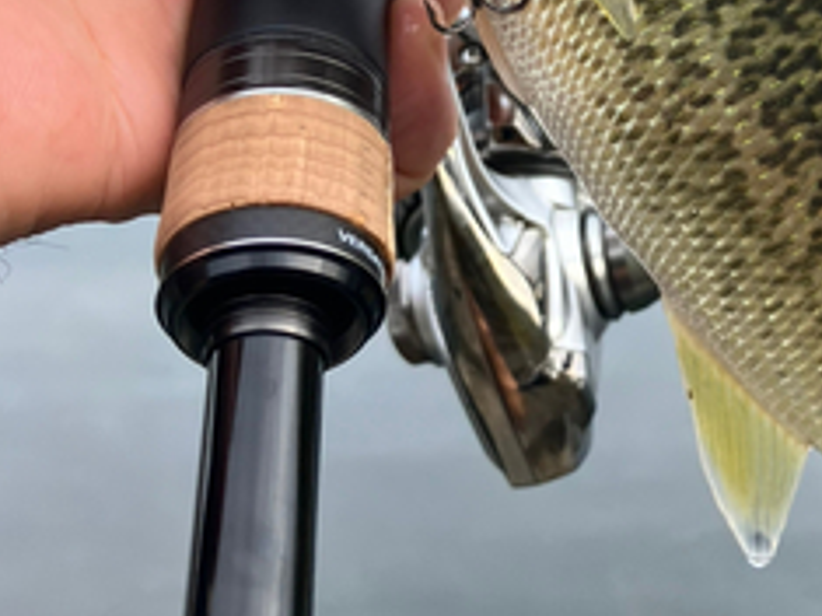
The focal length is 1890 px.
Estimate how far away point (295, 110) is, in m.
0.27
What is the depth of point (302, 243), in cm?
24.4
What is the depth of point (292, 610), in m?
0.21
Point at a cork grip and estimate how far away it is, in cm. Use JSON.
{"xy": [281, 166], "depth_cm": 25.3}
